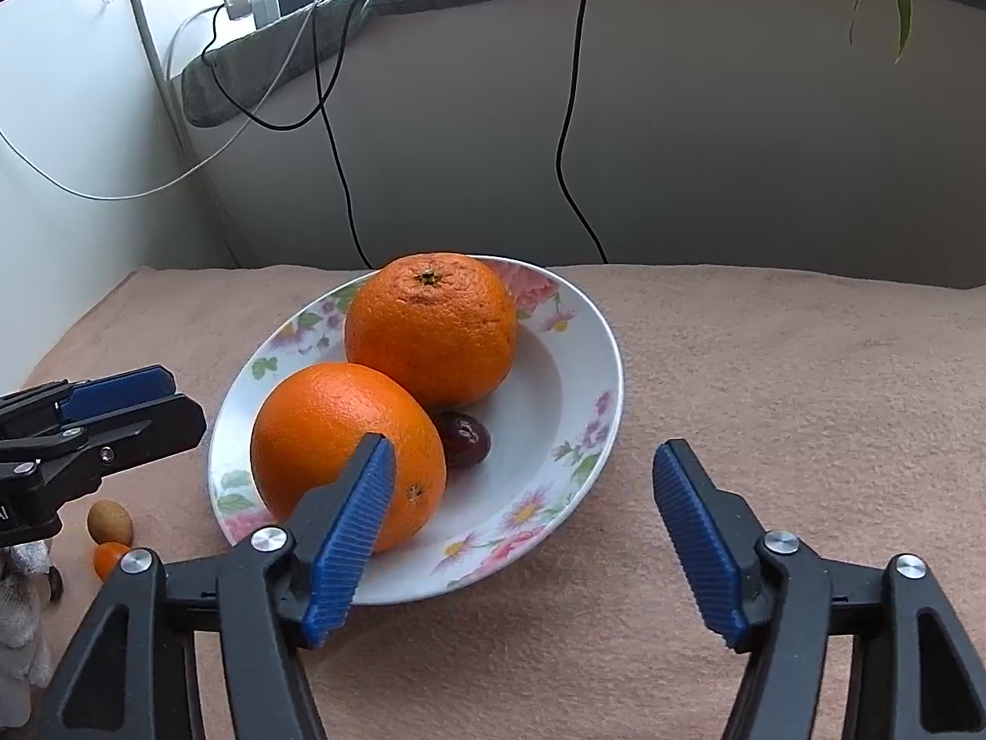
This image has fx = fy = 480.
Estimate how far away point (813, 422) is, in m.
0.17
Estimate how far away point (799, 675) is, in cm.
4.2
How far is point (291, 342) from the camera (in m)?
0.23
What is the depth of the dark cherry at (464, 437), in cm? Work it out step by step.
Physical size: about 2.3 cm
Edge pixels: (455, 411), (474, 466)
Size in the image = sqrt((474 - 455)^2 + (466 - 411)^2) = 58 px
Distance from the camera = focal length * physical size / size in the image = 480 * 2.3 / 58 = 19.0 cm
